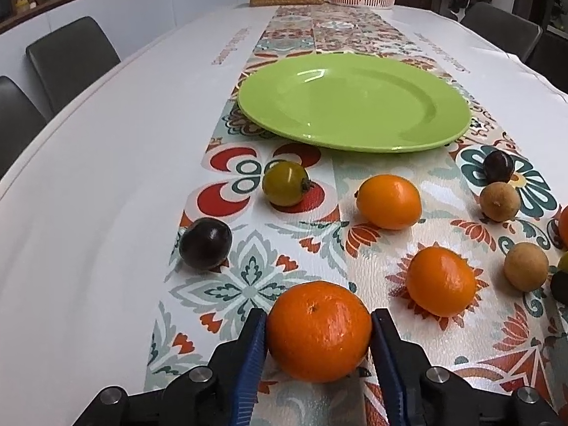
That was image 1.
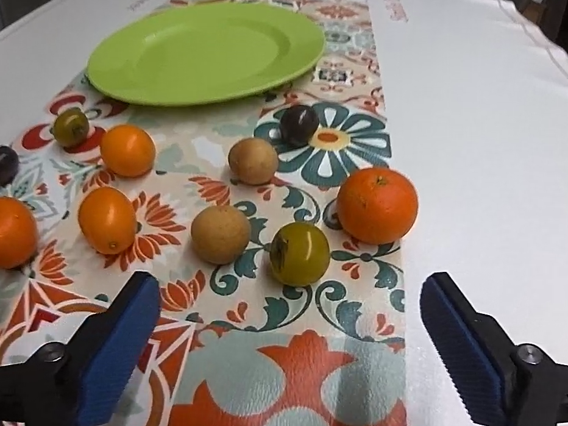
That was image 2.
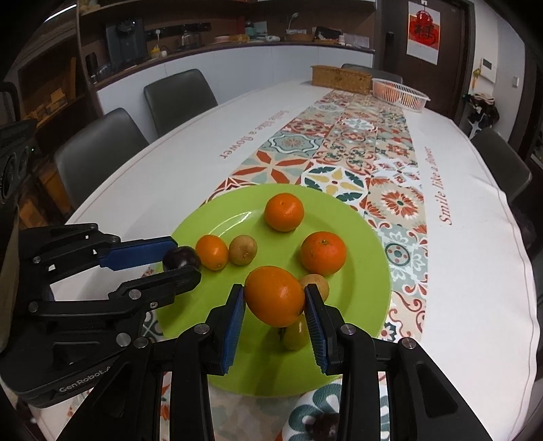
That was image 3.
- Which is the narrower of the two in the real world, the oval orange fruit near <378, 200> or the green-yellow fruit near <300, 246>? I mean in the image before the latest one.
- the green-yellow fruit
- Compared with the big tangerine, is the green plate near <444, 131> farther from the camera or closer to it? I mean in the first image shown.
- farther
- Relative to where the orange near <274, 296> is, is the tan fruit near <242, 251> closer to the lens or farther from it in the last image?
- farther
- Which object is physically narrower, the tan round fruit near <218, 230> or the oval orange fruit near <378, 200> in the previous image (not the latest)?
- the tan round fruit
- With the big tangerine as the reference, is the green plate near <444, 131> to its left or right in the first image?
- right
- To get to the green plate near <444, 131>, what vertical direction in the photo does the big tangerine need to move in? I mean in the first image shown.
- up
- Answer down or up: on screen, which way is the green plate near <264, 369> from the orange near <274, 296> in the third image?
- down
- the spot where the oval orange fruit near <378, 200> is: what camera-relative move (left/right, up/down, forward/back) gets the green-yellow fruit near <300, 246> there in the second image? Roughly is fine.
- 37mm to the right, 19mm up, 14mm forward
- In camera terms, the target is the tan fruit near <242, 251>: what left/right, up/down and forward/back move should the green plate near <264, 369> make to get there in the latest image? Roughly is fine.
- 22mm to the left, 84mm up, 56mm forward
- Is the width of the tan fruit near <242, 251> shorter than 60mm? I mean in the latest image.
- yes
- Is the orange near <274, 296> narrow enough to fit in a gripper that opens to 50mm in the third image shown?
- yes
